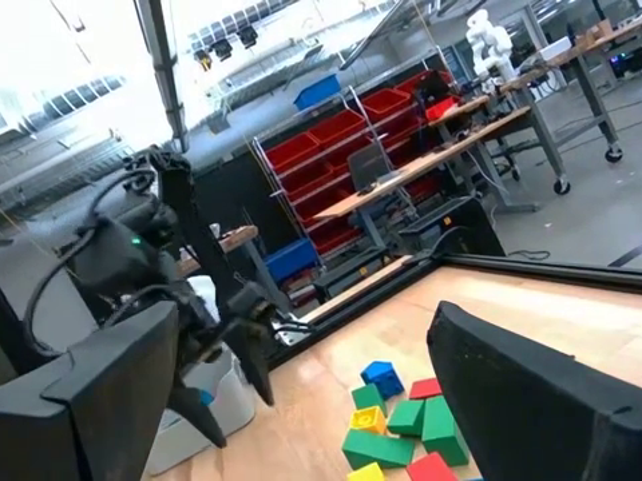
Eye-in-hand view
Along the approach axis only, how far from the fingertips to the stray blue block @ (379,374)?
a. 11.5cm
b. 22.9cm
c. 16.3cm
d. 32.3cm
d
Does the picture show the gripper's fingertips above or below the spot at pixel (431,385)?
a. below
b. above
b
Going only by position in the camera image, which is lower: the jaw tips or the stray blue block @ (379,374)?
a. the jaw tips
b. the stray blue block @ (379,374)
b
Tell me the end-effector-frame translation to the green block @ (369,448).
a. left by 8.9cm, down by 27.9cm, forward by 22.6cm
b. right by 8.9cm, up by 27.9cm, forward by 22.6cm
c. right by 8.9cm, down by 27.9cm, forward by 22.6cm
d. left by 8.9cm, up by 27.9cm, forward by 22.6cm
c
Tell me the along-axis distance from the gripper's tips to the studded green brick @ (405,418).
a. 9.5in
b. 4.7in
a
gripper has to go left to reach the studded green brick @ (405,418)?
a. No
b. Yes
a
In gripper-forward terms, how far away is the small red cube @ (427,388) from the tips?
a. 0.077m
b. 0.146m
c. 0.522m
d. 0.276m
d
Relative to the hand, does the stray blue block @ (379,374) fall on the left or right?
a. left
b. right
b
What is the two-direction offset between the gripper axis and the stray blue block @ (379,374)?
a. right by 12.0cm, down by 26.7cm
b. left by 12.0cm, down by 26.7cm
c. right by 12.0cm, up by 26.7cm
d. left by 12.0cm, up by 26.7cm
a
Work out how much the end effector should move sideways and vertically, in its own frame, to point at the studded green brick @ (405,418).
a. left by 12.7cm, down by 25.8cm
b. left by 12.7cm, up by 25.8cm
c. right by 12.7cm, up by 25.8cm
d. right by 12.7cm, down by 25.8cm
d
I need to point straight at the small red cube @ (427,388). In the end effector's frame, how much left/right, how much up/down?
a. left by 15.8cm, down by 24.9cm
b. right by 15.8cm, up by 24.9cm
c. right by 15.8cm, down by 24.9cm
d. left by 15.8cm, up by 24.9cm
c
